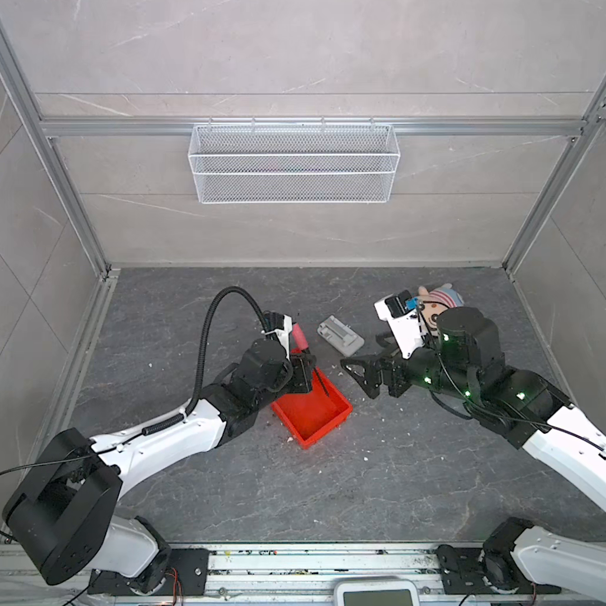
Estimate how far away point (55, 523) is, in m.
0.426
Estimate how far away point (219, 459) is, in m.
0.881
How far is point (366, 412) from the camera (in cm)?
95.0
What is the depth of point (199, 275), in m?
1.214
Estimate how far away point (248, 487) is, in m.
0.849
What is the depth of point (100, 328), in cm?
110.4
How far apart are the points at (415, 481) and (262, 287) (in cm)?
61.1
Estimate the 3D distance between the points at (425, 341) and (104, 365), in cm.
75.6
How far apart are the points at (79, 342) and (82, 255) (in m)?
0.246
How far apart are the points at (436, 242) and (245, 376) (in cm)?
79.9
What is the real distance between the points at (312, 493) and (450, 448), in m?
0.306
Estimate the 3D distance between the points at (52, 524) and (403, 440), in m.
0.683
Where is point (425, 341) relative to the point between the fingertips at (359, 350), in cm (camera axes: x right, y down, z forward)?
9.3, -1.9, -5.1
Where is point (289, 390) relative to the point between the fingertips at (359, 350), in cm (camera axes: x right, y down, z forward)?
-11.8, 7.6, 3.8
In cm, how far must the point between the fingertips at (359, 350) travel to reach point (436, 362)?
14.8
